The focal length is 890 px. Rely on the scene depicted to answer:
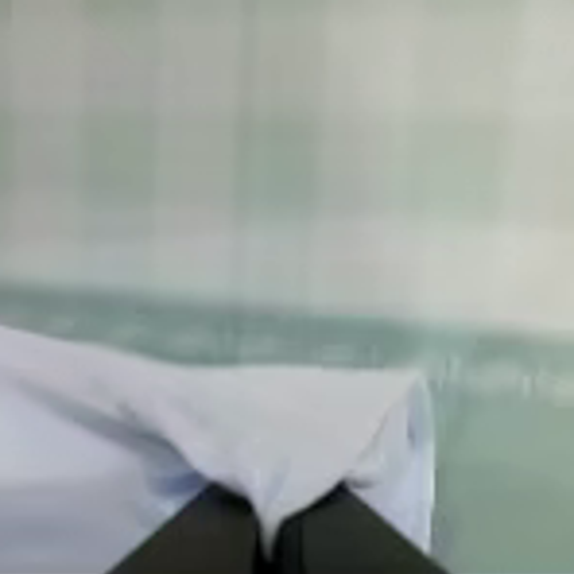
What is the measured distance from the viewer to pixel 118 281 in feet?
1.407

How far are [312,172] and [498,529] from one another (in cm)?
17.4

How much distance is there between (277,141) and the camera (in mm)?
395

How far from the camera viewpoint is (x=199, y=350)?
419mm

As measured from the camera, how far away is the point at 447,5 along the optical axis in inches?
14.41

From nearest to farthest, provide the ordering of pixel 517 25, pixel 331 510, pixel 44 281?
pixel 331 510, pixel 517 25, pixel 44 281

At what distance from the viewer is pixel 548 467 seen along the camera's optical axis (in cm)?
37.4

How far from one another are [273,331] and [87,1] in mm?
177

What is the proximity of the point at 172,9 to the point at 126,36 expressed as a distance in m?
0.026

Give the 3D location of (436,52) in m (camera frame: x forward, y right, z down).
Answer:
(0.370, 0.061, -0.097)

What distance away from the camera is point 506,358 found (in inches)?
14.77

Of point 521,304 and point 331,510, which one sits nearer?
point 331,510

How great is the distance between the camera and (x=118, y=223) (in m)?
0.426

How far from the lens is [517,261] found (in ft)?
1.211

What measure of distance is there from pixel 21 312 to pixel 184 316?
3.58 inches

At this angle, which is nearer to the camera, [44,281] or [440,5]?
[440,5]

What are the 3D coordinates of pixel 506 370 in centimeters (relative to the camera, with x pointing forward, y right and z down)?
(37.6, 9.2, 3.5)

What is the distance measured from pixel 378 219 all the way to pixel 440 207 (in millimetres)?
27

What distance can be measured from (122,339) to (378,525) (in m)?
0.298

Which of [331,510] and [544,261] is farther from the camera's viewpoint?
[544,261]

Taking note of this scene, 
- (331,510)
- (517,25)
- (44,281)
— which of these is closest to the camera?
(331,510)

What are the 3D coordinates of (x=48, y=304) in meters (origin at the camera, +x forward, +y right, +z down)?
(0.443, -0.120, 0.009)

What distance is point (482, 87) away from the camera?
0.365m
